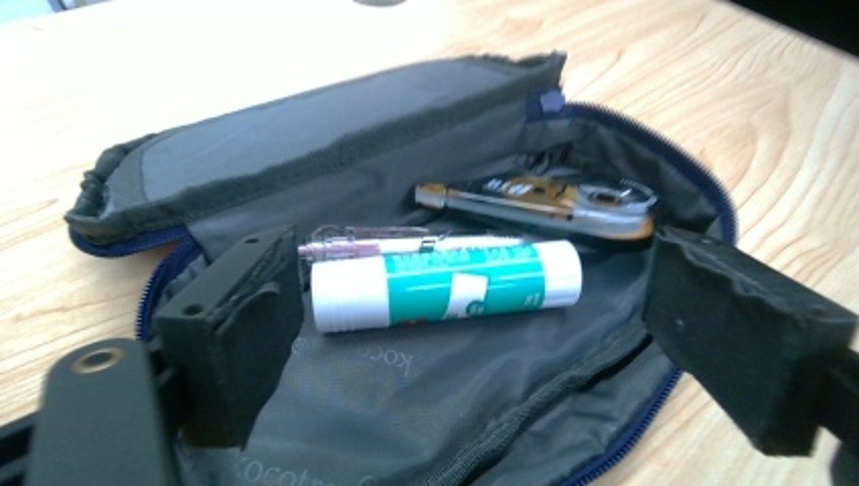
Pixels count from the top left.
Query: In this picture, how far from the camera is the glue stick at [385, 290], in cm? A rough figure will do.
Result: It's about 15 cm away.
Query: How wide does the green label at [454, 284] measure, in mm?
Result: Best guess: 24 mm.
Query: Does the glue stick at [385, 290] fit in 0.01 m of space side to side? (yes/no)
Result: No.
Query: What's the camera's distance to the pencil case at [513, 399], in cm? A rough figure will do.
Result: Close to 14 cm.
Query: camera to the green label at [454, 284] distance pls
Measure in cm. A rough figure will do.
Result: The camera is 16 cm from the green label at [454, 284].
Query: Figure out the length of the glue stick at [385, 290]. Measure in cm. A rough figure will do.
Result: around 10 cm
